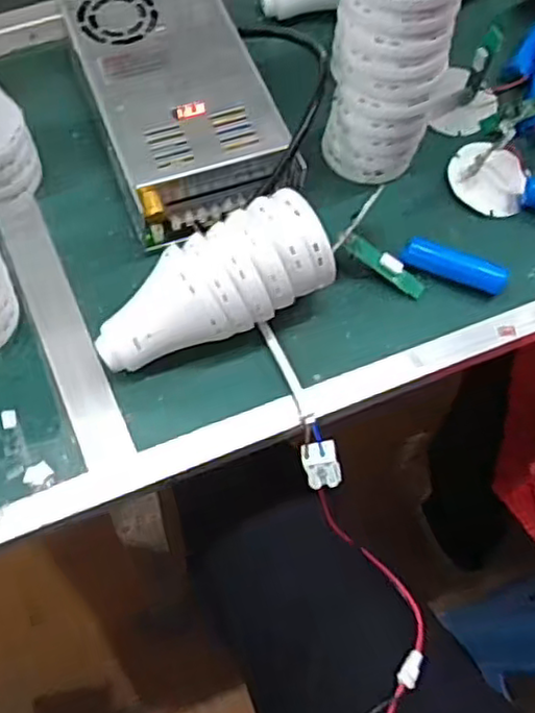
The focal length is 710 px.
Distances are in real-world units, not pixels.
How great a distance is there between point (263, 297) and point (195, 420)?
0.087m

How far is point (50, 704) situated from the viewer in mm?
1009

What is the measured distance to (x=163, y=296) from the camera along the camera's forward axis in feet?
1.359

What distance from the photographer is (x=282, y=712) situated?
526mm

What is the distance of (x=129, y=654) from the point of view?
3.398 feet

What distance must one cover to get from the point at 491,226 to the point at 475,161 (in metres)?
0.050

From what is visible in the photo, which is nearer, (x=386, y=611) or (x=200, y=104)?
(x=200, y=104)

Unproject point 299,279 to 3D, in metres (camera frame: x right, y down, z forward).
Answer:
(0.018, -0.046, 0.434)

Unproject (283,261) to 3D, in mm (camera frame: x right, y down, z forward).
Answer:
(8, -56, 425)

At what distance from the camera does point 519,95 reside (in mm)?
594

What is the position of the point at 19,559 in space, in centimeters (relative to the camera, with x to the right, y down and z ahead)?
(-38.4, 31.4, 105.2)

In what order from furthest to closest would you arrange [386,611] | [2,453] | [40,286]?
1. [386,611]
2. [40,286]
3. [2,453]

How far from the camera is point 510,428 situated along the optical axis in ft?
2.706

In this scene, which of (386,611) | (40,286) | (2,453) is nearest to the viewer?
(2,453)

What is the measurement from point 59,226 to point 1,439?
0.531 feet

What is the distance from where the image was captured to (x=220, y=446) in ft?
1.415

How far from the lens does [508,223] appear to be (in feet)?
1.732

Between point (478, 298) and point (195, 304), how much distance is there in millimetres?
197

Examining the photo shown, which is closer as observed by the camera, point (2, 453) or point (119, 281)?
point (2, 453)

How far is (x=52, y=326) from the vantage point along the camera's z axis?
45.6 centimetres

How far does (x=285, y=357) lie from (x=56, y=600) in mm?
778

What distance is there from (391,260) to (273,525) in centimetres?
22.4

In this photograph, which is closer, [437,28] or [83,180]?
[437,28]
